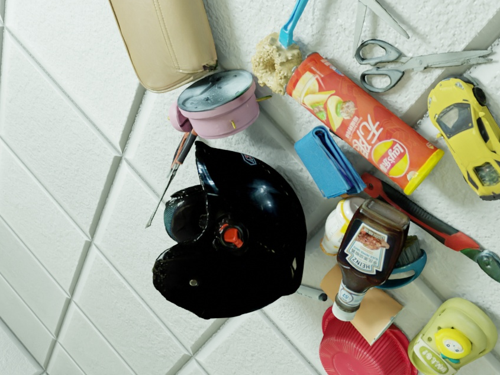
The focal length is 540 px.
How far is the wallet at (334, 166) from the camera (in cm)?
75.7
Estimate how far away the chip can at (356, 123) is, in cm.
69.9
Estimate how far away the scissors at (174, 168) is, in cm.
88.4
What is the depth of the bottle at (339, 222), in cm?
80.9
